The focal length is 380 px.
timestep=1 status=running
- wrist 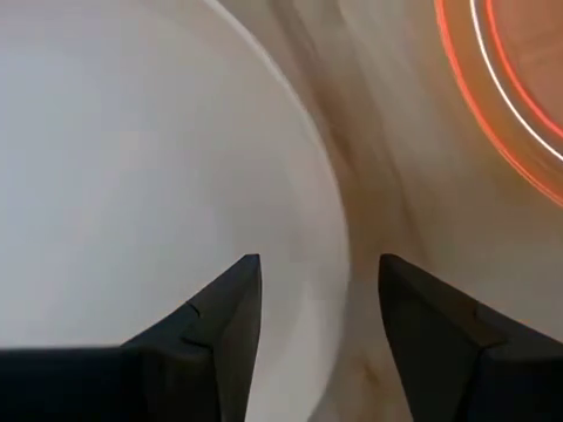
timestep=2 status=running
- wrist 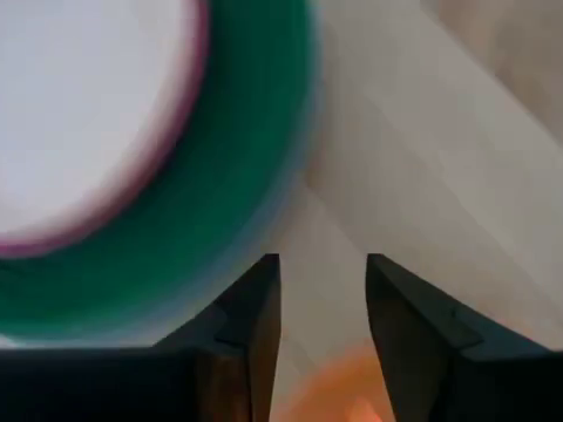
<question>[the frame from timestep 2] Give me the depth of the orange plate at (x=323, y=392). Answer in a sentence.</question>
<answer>The orange plate at (x=323, y=392) appears at a camera distance of 0.169 metres.</answer>
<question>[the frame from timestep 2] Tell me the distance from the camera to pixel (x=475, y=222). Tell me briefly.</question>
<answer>The camera's distance to pixel (x=475, y=222) comes out to 0.160 metres.</answer>
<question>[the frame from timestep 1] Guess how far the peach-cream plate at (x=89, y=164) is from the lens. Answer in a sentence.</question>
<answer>In camera coordinates, the peach-cream plate at (x=89, y=164) has a depth of 0.127 metres.</answer>
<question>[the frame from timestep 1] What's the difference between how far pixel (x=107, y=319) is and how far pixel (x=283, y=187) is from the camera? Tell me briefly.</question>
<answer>Relative to pixel (x=283, y=187), pixel (x=107, y=319) is further back by 0.020 metres.</answer>
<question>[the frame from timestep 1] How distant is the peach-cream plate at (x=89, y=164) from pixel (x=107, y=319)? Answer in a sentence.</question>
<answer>The estimated distance from the peach-cream plate at (x=89, y=164) to pixel (x=107, y=319) is 0.056 metres.</answer>
